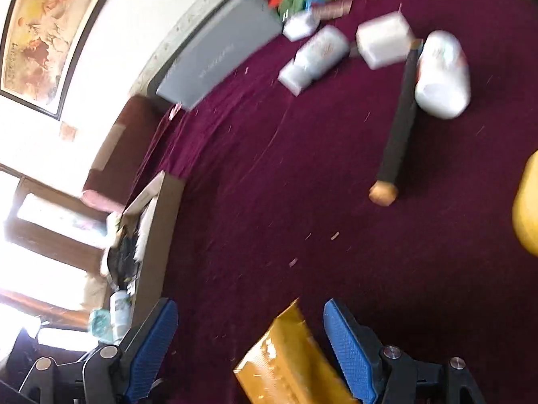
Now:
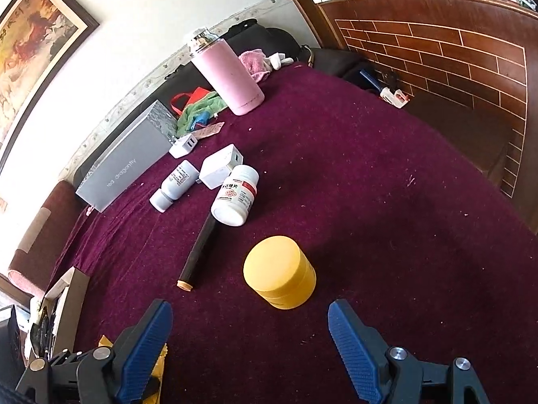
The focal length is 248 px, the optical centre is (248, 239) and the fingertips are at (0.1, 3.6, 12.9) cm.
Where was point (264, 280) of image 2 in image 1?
out of view
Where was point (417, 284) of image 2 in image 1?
out of view
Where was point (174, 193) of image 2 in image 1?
[316, 67]
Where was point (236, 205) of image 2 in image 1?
[460, 81]
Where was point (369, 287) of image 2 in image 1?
out of view
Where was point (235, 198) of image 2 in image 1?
[455, 72]
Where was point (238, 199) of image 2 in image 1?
[460, 74]
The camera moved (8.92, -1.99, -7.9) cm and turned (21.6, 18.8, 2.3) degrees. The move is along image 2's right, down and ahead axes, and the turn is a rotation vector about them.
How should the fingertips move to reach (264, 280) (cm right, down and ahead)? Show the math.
Same point in image 1: out of view, so can't triangulate
Depth ≈ 14.4 cm
Right of the camera = (x - centre x) · depth / focal length = (264 - 248) · 14.4 / 248 = 0.9 cm
Down from the camera = (y - centre y) · depth / focal length = (280 - 239) · 14.4 / 248 = 2.4 cm
From the fingertips = (right, down, depth) - fingertips = (0.9, 2.4, 14.4) - (0.1, 3.6, 12.9) = (0.8, -1.2, 1.5) cm
Between the fingers? no
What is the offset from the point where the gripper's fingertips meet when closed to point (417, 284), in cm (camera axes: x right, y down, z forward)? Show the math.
Same point in image 1: out of view, so can't triangulate
Depth ≈ 11.6 cm
Right of the camera ≈ 9.6 cm
Down from the camera ≈ 2.5 cm
From the fingertips = (right, down, depth) - fingertips = (9.6, 2.5, 11.6) - (0.1, 3.6, 12.9) = (9.5, -1.1, -1.3) cm
Between the fingers? no
